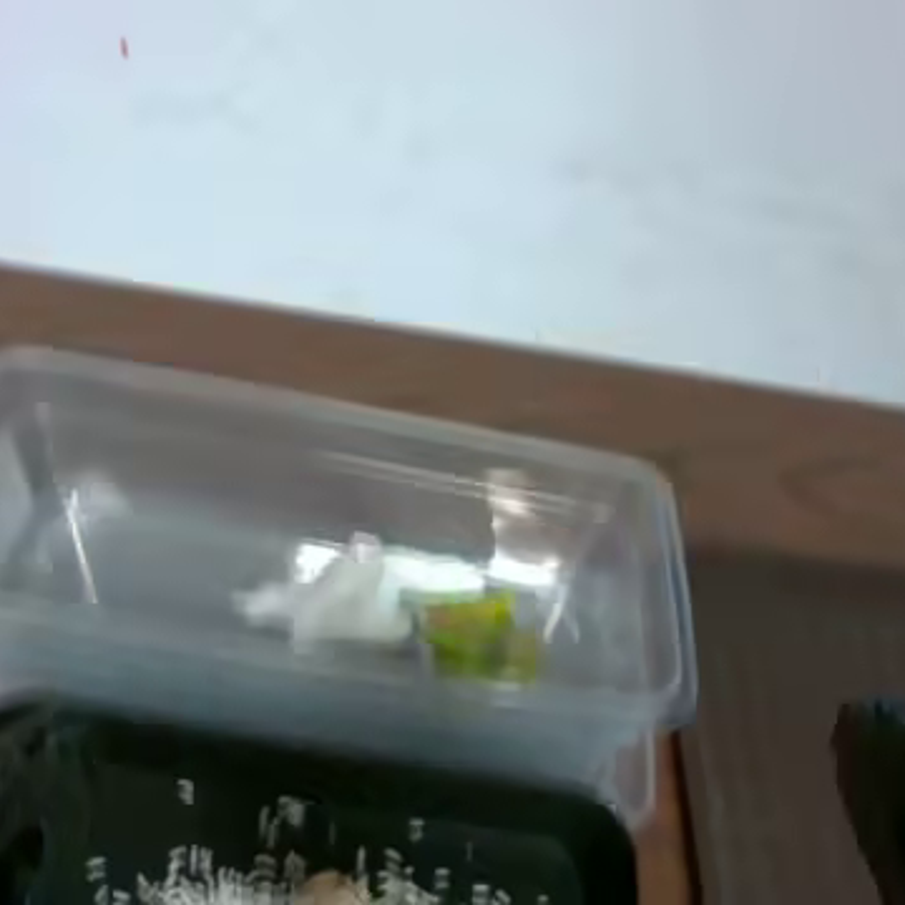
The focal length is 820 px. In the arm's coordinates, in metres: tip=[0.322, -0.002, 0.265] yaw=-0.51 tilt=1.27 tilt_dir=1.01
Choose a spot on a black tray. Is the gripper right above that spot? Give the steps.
Black tray: at (403, 810)
Spot straight below the gripper: below the picture
Gap right in the picture ≈ 0.027 m
Gap up in the picture ≈ 0.101 m
Picture right, in the arm's axes = (cos(yaw), sin(yaw)) = (cos(-0.51), sin(-0.51)) = (0.873, -0.488)
Picture up, in the arm's axes = (-sin(yaw), cos(yaw)) = (0.488, 0.873)
Move = gap right * picture right + gap up * picture up = 0.027 * (0.873, -0.488) + 0.101 * (0.488, 0.873) = (0.073, 0.075) m
Goal = tip + move = (0.322, -0.002) + (0.073, 0.075) = (0.395, 0.073) m
Length of the move = sqrt(0.073^2 + 0.075^2) = 0.105 m
Lined up (within 0.02 m)? 0.105 >= 0.02, so no
